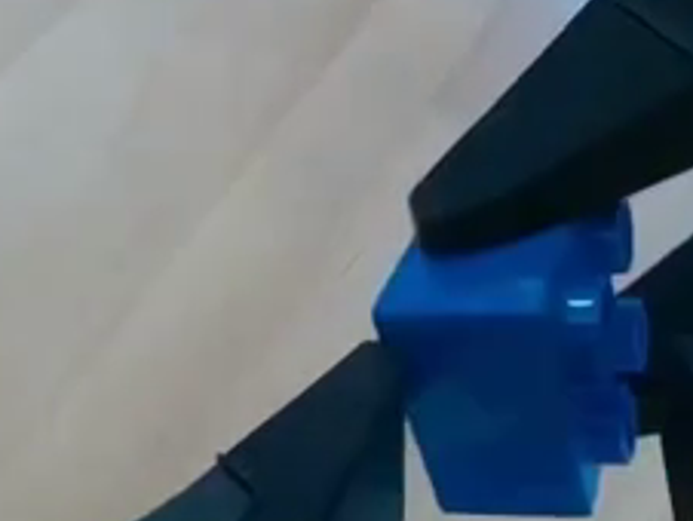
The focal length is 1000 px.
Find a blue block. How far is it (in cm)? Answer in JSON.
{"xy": [513, 332], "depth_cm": 10.9}
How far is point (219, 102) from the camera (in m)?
0.416
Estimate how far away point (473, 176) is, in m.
0.119
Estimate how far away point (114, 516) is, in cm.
33.1
